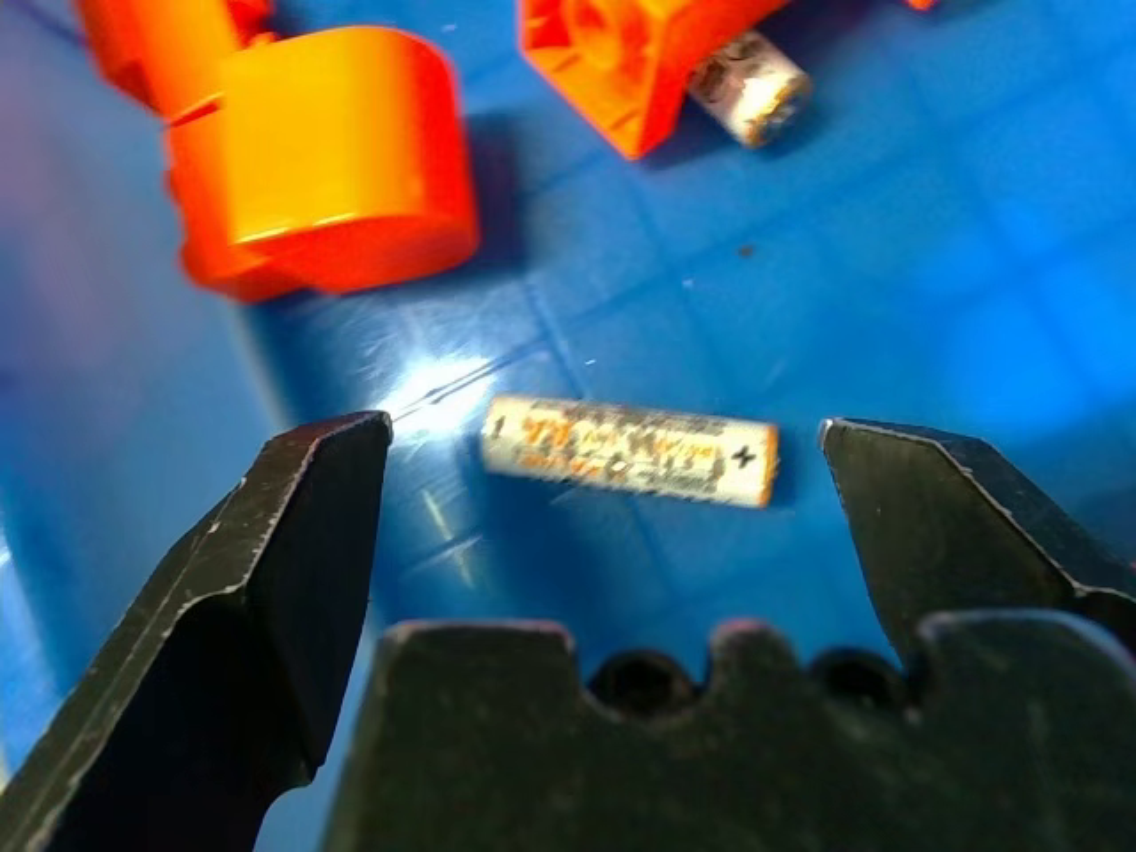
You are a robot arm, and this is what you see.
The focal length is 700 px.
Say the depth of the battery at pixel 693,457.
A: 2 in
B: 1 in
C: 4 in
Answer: C
